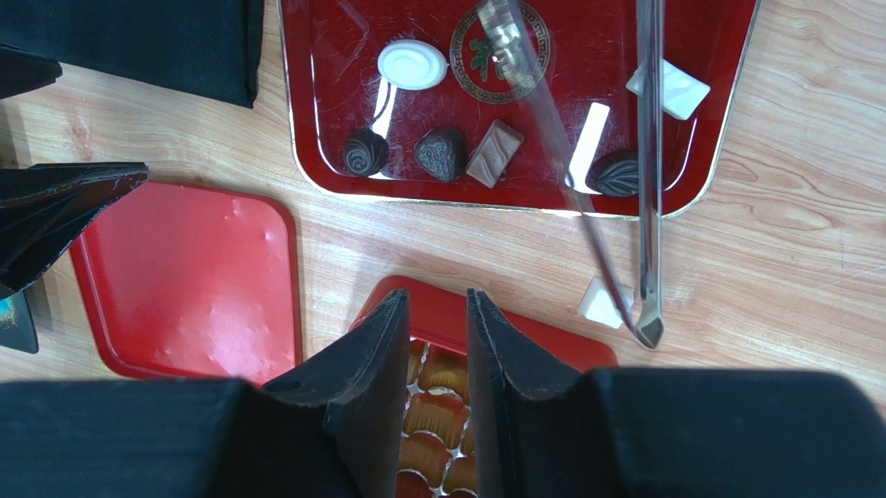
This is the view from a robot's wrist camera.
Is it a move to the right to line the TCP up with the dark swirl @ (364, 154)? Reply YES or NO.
NO
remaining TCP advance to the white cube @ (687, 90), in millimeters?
124 millimeters
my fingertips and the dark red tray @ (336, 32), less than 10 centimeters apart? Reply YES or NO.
NO
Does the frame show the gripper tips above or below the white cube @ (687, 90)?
below
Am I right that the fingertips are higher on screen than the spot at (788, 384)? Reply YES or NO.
YES
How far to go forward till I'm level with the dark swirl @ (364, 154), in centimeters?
13.0 centimeters
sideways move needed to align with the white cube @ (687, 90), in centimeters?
right 12.8 centimeters
